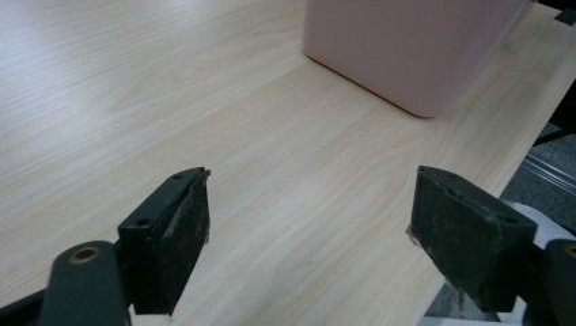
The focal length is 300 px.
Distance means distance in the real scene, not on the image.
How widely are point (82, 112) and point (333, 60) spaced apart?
20.8 cm

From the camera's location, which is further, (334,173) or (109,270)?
(334,173)

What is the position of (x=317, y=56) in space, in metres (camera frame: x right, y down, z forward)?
(0.027, -0.100, 0.275)

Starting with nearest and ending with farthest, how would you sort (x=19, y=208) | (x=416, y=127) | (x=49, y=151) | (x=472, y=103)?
(x=19, y=208) < (x=49, y=151) < (x=416, y=127) < (x=472, y=103)

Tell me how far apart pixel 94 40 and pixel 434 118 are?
1.047ft

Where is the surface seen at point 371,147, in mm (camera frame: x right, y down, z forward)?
(62, -12, 220)

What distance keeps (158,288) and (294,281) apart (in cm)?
10.1

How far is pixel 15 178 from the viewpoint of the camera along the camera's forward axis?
0.18 metres

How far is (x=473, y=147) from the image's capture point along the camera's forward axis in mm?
228

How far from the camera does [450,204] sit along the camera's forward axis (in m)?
0.08

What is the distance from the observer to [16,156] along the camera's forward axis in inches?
7.53

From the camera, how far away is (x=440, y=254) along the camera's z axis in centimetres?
8.6

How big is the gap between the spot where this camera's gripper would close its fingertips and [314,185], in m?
0.08

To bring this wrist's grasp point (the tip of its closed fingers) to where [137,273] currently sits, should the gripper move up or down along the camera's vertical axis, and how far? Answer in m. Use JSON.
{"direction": "down", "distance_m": 0.018}

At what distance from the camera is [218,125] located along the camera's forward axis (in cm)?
22.3

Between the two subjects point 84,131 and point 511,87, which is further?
point 511,87

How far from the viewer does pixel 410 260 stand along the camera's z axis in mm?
168

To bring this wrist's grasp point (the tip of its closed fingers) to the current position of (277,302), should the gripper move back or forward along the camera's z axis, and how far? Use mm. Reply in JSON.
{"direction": "forward", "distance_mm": 36}

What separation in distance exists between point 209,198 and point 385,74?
166mm

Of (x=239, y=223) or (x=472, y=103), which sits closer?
(x=239, y=223)

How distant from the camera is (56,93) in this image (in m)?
0.23

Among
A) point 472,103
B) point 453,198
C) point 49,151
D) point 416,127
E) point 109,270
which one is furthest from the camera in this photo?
point 472,103

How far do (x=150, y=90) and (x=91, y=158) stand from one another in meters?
0.07

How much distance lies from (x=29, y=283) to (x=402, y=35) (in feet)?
0.87

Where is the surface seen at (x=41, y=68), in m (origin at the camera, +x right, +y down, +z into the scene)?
(-0.209, -0.080, 0.248)

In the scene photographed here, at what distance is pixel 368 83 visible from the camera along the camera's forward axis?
0.824 ft

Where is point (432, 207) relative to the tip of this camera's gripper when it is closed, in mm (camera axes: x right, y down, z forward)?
(34, 6, -24)
